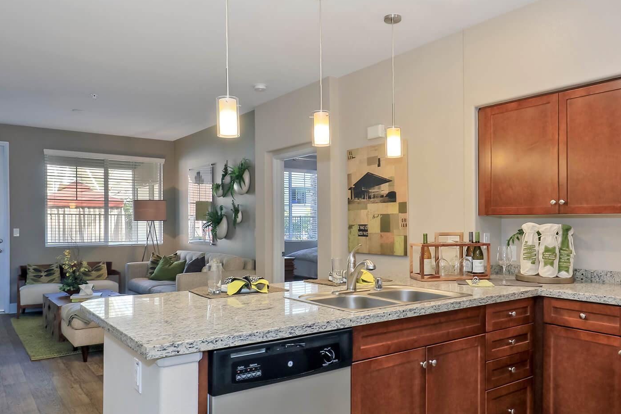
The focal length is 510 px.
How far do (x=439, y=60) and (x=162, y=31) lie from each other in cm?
207

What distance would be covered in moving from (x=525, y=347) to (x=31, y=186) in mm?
7100

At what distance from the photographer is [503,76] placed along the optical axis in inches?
136

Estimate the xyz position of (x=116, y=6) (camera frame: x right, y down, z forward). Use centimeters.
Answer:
(-125, -129, 336)

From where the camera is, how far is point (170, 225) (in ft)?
28.5

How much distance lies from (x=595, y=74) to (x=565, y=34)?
34cm

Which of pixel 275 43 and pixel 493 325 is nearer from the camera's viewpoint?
pixel 493 325

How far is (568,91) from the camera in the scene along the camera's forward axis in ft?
10.3

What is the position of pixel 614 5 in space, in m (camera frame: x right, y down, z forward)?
(1.72, -1.14, 2.90)

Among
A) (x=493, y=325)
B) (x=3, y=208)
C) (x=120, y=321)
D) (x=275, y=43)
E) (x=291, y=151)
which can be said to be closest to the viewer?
(x=120, y=321)

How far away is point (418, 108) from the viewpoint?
4066 mm

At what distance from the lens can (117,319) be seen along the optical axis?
2039 millimetres

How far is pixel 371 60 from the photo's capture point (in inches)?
174

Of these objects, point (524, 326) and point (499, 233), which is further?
point (499, 233)

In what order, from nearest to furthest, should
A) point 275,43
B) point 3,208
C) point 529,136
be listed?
point 529,136 → point 275,43 → point 3,208

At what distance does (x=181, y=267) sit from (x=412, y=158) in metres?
4.12

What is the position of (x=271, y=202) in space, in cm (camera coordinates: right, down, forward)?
(-44, -4, 584)

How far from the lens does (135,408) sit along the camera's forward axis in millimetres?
1871

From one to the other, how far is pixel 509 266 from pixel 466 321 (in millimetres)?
1186

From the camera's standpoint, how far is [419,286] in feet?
10.3

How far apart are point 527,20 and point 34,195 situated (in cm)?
696

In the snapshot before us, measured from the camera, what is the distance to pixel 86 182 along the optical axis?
798 cm

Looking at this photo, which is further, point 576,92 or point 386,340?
point 576,92
